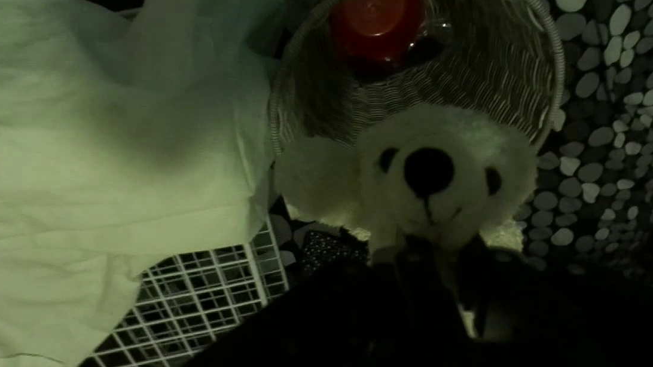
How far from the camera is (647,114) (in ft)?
2.36

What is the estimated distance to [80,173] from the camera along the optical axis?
28.2cm

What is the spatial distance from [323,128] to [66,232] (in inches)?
11.99

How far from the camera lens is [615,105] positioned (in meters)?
0.70

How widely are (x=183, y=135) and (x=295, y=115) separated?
186 mm

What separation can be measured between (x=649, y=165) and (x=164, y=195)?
0.85 metres

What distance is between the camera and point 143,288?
0.38 metres

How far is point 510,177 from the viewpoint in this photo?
148 millimetres

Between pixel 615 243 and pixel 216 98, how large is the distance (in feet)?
3.01

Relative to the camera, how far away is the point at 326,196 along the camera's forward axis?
174 millimetres

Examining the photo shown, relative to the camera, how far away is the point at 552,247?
891 mm

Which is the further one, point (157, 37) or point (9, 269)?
point (9, 269)

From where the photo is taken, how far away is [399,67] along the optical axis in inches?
23.80

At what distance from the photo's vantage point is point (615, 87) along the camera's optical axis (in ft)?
2.25

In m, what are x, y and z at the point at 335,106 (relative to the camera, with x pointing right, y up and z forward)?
(0.012, 0.102, 0.582)

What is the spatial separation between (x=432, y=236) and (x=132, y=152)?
0.21m

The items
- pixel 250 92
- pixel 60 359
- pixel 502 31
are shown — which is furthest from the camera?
pixel 502 31

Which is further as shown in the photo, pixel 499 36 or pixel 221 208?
pixel 499 36

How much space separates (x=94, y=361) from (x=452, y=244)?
41.0 cm

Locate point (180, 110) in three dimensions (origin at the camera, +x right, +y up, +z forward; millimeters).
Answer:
(-92, 46, 285)

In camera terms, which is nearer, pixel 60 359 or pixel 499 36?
pixel 60 359

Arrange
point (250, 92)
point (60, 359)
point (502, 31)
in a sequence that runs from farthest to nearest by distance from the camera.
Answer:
point (502, 31), point (60, 359), point (250, 92)

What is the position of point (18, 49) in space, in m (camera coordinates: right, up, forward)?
(-0.185, 0.081, 0.276)
